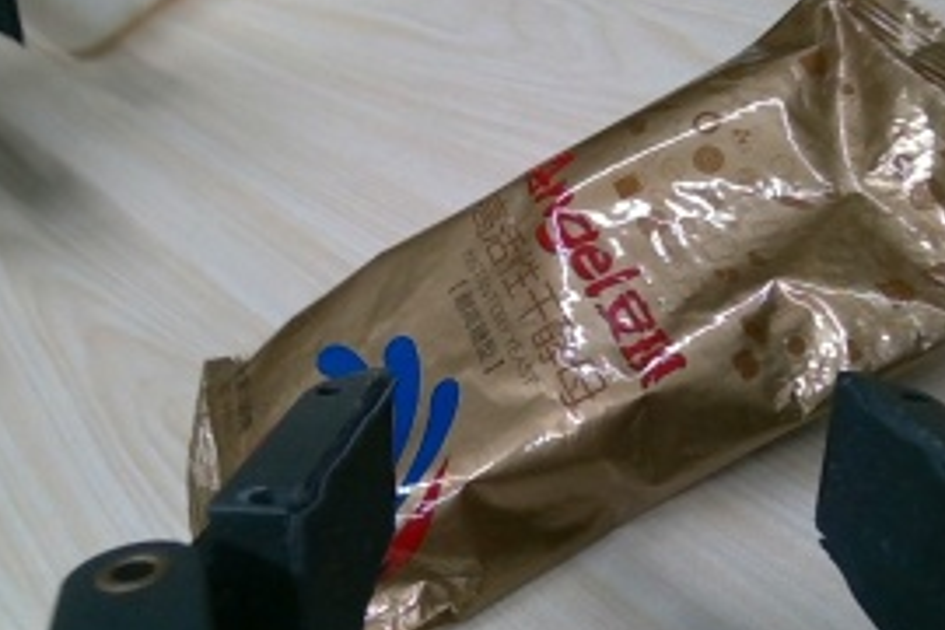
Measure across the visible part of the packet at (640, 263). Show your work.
Real size ≈ 7.4 cm
Edge pixels: (567, 151), (761, 446)
Size in the image = √((761 - 567)² + (446 - 151)²) = 353 px
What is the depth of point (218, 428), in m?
0.177
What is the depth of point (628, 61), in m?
0.237
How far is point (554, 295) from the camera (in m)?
0.152
